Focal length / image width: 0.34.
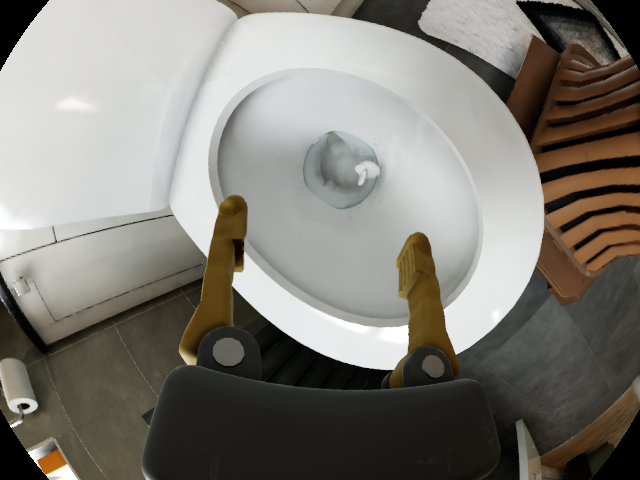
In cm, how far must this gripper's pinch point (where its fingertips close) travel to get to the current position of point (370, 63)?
15.1

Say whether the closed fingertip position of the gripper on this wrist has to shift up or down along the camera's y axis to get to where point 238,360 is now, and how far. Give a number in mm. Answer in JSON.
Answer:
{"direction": "down", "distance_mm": 37}

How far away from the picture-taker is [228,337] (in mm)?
54

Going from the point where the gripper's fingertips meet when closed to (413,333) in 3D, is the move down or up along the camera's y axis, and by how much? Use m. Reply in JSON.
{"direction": "down", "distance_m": 0.047}

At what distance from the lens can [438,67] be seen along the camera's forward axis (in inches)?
4.62

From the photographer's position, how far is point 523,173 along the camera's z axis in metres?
0.109

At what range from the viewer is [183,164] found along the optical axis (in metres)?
0.281

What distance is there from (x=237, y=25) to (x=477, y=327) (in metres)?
0.461

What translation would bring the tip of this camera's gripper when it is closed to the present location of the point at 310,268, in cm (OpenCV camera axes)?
(-1.8, 4.5, 16.7)

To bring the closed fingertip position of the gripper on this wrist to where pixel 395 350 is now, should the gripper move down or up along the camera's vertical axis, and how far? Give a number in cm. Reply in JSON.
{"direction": "down", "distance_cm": 11.6}

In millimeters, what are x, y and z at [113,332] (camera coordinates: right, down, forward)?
(-589, 264, 380)

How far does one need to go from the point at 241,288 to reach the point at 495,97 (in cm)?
34.0

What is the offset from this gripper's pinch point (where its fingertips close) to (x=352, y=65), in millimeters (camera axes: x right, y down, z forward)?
(23, -148, 12)

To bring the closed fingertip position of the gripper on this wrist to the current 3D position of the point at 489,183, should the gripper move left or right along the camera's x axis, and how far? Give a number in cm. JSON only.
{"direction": "right", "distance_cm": 12.2}

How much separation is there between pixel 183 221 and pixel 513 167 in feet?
1.377

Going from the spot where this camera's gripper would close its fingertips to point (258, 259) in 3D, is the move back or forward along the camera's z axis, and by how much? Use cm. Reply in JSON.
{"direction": "forward", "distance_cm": 12.0}

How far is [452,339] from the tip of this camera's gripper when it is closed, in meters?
0.154

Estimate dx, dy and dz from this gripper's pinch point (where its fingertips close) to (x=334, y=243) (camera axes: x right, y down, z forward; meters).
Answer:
(0.018, 0.011, 0.216)

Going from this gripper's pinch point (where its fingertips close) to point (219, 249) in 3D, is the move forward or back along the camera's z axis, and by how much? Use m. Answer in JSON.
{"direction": "back", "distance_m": 0.049}

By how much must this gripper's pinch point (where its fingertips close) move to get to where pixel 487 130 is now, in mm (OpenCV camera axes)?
(121, -77, -20)
